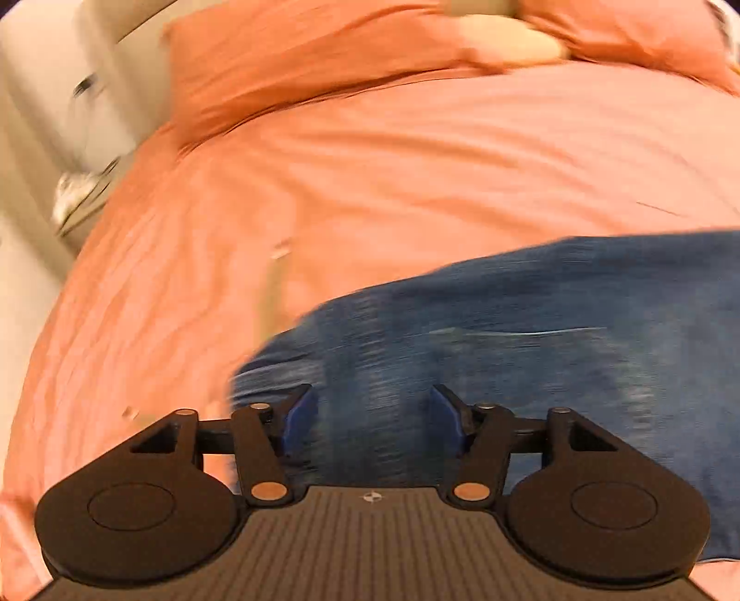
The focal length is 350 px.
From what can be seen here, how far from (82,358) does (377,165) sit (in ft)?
1.622

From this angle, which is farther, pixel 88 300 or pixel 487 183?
pixel 88 300

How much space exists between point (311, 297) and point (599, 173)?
34.6cm

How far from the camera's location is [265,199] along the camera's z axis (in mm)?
424

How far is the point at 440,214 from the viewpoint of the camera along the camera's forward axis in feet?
1.084

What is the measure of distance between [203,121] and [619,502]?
32.38 inches

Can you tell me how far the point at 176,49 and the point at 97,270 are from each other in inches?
22.33

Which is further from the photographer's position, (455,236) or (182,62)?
(182,62)

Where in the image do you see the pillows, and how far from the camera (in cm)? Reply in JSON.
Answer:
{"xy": [324, 60], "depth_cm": 51.5}

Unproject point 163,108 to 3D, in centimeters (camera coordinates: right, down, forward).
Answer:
(-64.9, -62.5, 77.1)

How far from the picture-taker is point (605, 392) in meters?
0.179

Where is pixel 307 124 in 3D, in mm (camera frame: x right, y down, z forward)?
(-114, -320, 517)

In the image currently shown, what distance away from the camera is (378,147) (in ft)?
1.384

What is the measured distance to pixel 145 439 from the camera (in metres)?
0.074

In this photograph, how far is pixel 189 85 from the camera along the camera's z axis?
0.559 m

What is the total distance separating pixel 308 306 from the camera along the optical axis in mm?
311

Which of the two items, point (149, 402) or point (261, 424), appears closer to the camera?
point (261, 424)

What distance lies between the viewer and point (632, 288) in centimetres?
21.2
